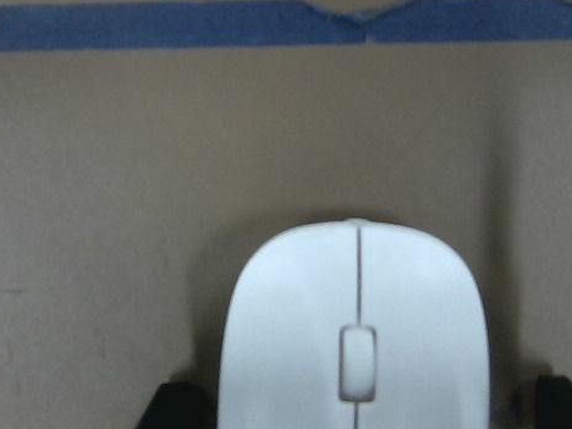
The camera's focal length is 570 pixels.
Question: Could you estimate how far the spot at pixel (435, 175) is from the camera? Measure in m. Answer in JSON.
Answer: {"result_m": 0.133}

Question: What's the range from the camera to the spot at pixel (561, 335)? Measure in m. Answer in JSON.
Answer: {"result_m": 0.142}

Question: What's the depth to the spot at pixel (501, 152)? Measure in m. Answer in JSON.
Answer: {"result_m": 0.132}

